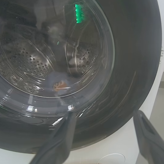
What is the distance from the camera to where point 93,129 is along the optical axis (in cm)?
36.5

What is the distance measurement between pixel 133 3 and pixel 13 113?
13.15 inches

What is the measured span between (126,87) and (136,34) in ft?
0.384

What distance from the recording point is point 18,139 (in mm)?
351

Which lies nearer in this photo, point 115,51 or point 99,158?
point 115,51

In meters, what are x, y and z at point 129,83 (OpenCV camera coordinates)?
(0.107, 0.003, 0.324)

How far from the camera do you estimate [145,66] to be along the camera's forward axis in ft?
0.968

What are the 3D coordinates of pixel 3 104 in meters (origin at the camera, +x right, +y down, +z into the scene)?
(-0.169, 0.051, 0.355)

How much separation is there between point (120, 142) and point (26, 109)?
29.7 centimetres

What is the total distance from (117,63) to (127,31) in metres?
0.068

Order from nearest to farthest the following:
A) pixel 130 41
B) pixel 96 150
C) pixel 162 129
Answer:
pixel 130 41
pixel 96 150
pixel 162 129

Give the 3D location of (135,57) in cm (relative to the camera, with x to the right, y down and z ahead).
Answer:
(11.2, -5.1, 30.2)

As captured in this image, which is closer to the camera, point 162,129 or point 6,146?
point 6,146

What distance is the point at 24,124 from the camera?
1.154 ft

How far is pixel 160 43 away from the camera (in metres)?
0.269

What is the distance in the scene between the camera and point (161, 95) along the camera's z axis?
103.2 cm

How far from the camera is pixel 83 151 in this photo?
456mm

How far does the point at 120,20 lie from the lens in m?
0.277

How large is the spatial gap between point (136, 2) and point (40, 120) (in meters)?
0.320

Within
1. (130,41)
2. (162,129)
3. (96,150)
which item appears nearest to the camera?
(130,41)

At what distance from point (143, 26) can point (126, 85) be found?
0.421 ft

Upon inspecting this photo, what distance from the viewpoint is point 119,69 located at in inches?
12.53
